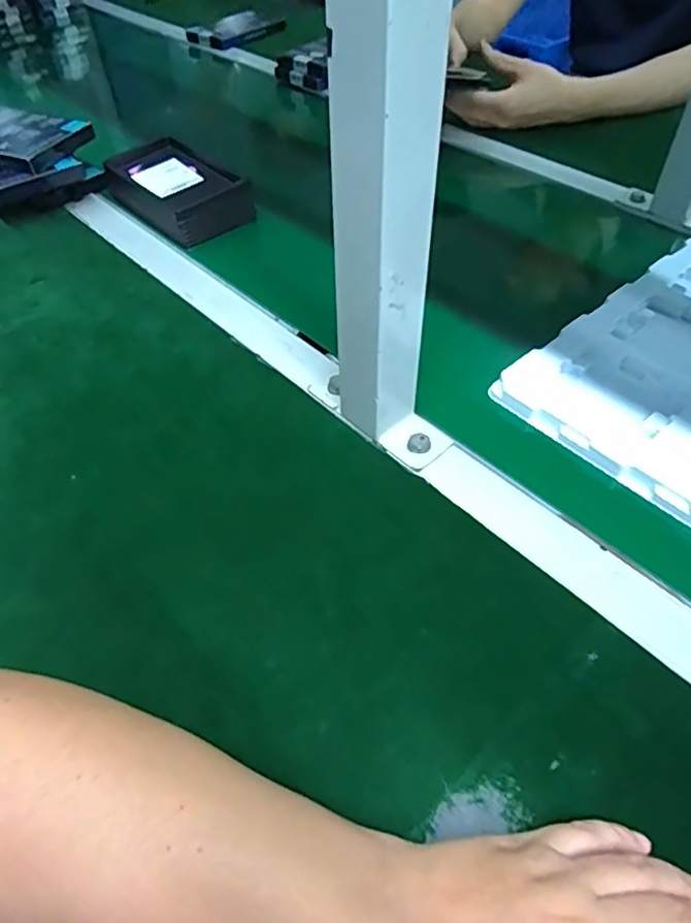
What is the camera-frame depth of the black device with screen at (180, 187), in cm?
65.0
